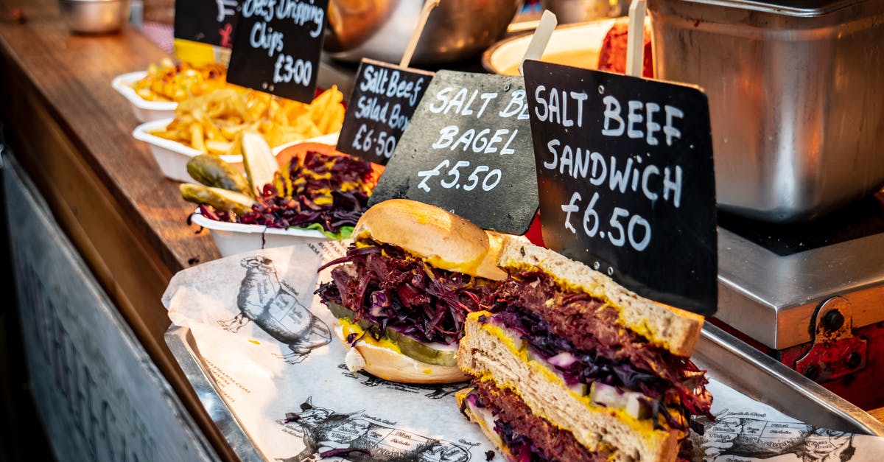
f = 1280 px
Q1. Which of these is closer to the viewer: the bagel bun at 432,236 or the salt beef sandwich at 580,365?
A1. Looks like the salt beef sandwich.

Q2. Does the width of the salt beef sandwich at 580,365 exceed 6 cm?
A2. Yes

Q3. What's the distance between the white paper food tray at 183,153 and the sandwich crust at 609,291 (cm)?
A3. Just about 48.1 cm.

